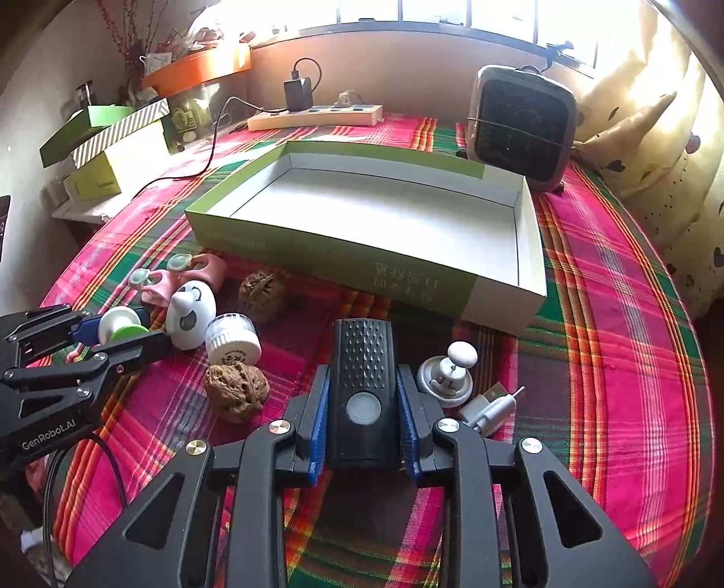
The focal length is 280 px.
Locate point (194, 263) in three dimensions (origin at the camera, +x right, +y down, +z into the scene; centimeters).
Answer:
(-10.9, -2.6, 16.0)

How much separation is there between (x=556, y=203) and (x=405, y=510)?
316mm

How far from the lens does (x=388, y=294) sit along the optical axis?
0.157m

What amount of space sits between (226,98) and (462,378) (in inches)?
28.89

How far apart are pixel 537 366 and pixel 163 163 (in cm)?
63.5

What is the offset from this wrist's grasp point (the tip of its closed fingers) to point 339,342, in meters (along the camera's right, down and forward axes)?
(-0.010, -0.020, -0.012)

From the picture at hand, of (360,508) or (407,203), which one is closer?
(360,508)

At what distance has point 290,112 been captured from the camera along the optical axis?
41.7cm

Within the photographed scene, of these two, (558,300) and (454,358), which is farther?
(558,300)

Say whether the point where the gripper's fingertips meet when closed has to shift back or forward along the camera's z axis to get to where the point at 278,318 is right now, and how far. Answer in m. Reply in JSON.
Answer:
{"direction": "forward", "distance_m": 0.024}

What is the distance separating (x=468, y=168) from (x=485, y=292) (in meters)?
0.145

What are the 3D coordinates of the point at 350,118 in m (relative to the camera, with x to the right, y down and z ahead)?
(-0.017, -0.309, 0.392)

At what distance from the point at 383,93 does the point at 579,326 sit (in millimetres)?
580

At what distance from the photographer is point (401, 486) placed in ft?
0.317

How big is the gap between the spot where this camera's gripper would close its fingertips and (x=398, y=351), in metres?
0.024

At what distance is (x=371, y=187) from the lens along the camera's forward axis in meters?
0.239

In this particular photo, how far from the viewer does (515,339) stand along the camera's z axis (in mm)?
139

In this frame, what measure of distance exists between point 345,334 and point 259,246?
91 mm

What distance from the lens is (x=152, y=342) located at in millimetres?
122

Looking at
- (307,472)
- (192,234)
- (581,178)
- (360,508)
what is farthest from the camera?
(581,178)

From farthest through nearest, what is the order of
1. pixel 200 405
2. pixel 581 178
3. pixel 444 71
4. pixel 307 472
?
pixel 444 71 > pixel 581 178 > pixel 200 405 > pixel 307 472

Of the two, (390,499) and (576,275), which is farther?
(576,275)

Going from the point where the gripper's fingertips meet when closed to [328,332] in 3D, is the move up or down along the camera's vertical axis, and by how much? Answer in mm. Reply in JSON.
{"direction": "up", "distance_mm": 21}

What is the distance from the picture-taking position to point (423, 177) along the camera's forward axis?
23.4 cm

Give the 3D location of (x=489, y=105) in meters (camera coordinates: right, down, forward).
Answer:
(0.132, -0.202, 0.207)

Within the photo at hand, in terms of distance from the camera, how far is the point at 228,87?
454 millimetres

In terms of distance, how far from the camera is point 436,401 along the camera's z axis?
9.1cm
